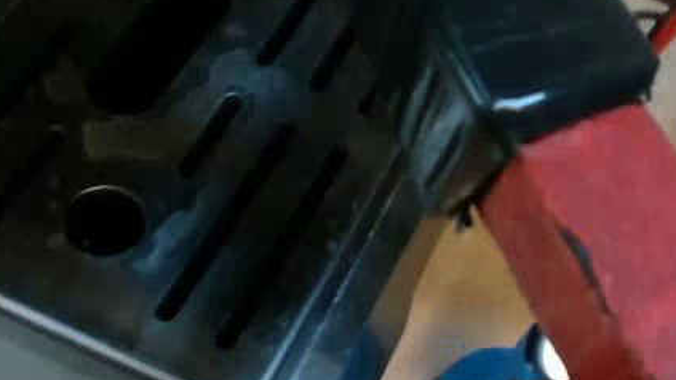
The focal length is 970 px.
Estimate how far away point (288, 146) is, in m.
0.261
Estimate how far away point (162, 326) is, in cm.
22.8
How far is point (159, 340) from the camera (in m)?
0.226
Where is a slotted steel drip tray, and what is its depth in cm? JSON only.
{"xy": [174, 173], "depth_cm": 24.8}
